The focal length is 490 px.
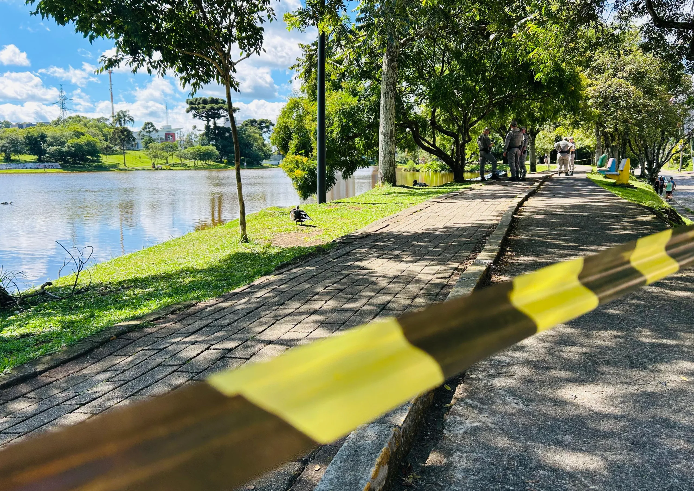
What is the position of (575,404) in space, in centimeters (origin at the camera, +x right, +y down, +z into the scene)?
(124, 86, 266)

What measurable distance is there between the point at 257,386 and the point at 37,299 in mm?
6451

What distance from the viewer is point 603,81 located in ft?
85.5

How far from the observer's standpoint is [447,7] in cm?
1491

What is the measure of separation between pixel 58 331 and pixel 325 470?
3.51 meters

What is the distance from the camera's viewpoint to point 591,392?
279 cm

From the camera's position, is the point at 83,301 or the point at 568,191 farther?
the point at 568,191

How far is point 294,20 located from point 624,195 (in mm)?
11857

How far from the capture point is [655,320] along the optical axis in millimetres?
3941

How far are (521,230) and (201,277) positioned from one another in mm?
5239

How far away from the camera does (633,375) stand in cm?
298

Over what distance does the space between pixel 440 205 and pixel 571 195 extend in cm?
454

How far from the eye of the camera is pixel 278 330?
3848 mm

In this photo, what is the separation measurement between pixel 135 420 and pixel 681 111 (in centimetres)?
3383

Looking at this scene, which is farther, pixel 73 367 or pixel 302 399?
pixel 73 367

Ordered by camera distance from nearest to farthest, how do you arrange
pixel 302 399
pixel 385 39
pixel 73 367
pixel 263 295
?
pixel 302 399 < pixel 73 367 < pixel 263 295 < pixel 385 39

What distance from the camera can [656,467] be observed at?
2.10m

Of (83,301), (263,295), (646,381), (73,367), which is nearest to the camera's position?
(646,381)

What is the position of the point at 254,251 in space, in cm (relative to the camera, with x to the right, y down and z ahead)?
(-151, 10, 796)

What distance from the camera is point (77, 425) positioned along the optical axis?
2.75 ft

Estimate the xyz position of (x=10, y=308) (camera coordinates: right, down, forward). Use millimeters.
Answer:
(-3925, 735, 5730)

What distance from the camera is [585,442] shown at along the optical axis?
230 centimetres

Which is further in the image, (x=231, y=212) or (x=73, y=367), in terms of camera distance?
(x=231, y=212)
